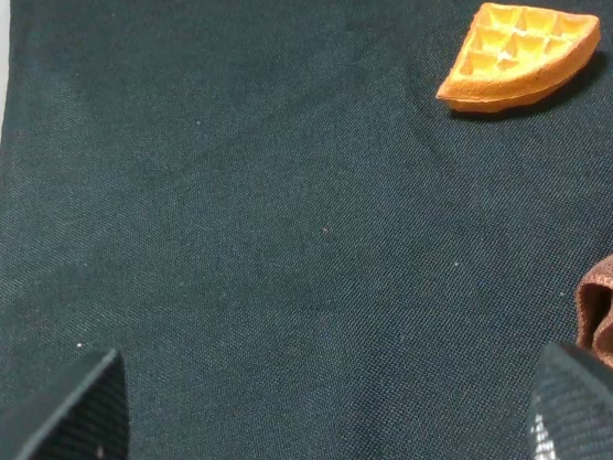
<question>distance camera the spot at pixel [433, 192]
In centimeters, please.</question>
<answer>Its depth is about 42.8 centimeters.</answer>
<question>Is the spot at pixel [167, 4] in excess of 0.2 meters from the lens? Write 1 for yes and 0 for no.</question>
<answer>1</answer>
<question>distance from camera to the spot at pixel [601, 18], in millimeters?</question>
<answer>Approximately 483 millimeters.</answer>
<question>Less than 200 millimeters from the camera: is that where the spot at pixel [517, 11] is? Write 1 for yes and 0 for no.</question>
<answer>0</answer>
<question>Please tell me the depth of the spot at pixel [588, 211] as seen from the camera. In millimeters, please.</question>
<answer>It's roughly 406 millimeters from the lens.</answer>
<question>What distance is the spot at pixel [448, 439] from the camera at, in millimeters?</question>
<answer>The spot at pixel [448, 439] sits about 350 millimeters away.</answer>
